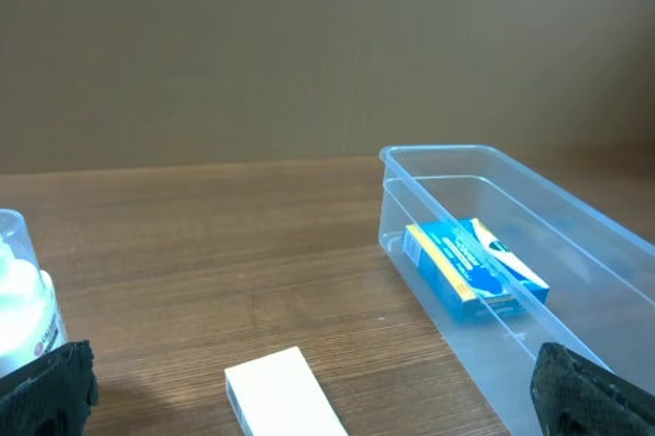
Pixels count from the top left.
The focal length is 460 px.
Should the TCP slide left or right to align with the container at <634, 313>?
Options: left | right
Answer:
right
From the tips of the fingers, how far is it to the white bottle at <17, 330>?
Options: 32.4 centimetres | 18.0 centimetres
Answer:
18.0 centimetres
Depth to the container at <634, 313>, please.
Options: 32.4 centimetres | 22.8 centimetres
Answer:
32.4 centimetres
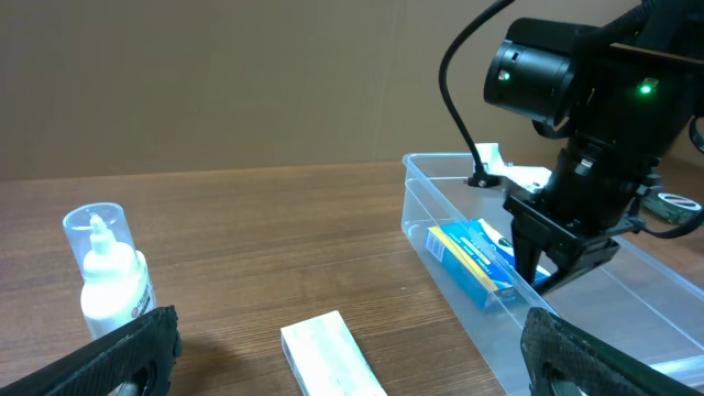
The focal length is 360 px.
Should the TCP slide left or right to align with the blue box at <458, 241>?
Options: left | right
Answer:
right
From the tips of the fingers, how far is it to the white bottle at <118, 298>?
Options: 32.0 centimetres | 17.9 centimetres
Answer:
17.9 centimetres
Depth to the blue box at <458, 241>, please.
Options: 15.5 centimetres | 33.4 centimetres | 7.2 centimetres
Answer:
33.4 centimetres
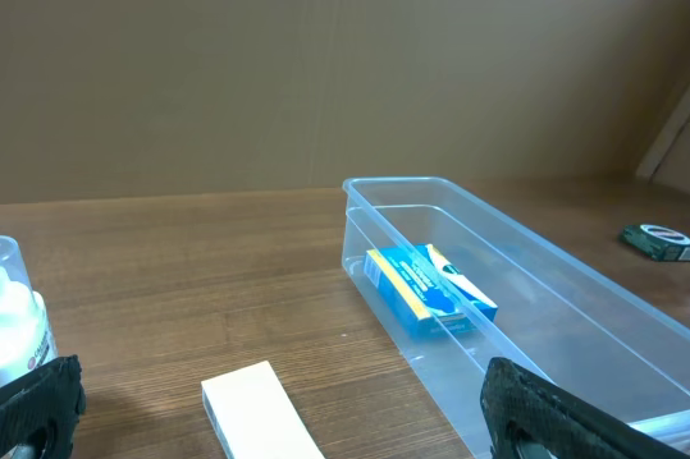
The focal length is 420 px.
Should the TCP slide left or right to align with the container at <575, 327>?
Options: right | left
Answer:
right
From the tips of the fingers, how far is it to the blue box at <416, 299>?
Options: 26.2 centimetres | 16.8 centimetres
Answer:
26.2 centimetres
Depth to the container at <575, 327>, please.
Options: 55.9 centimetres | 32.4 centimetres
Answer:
32.4 centimetres
